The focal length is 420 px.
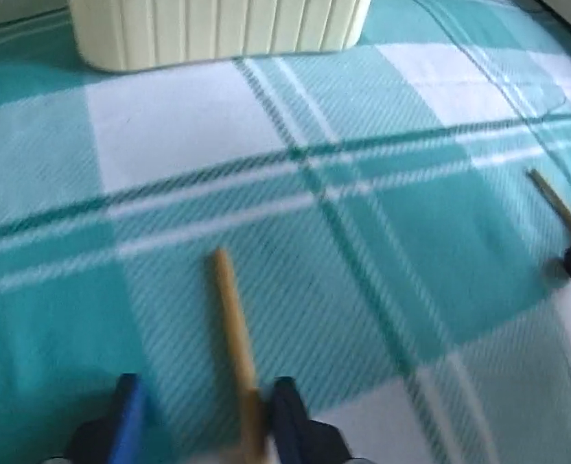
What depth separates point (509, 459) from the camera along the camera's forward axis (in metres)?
0.12

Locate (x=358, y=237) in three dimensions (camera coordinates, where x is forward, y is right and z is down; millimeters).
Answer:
(156, 27, 2)

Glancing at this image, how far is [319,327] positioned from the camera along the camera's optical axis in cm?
13.5

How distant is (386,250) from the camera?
156mm

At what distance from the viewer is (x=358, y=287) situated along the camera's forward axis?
0.14 m

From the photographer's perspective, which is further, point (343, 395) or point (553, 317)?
point (553, 317)

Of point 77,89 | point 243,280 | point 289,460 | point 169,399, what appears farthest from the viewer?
point 77,89

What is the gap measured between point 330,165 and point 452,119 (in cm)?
8.9

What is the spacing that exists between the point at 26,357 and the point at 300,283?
0.09 m

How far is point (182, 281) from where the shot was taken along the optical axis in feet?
0.44

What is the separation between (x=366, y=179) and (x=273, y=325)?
0.08 m

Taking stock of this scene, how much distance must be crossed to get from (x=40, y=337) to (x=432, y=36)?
0.29 metres

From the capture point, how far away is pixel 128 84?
0.18 m

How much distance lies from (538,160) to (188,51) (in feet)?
0.65

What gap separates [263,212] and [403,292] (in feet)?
0.19

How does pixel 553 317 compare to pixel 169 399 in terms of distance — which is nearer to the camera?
pixel 169 399

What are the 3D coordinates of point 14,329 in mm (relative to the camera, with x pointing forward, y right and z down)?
(112, -86, 30)

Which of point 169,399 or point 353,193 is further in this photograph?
point 353,193

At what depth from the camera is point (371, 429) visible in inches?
4.70

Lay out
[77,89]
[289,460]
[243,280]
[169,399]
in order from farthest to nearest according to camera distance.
1. [77,89]
2. [243,280]
3. [169,399]
4. [289,460]

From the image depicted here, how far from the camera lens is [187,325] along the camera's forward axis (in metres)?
0.13

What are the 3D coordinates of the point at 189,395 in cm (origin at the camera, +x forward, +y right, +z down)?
(11.5, -2.7, 4.7)

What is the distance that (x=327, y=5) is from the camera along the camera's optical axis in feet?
0.63
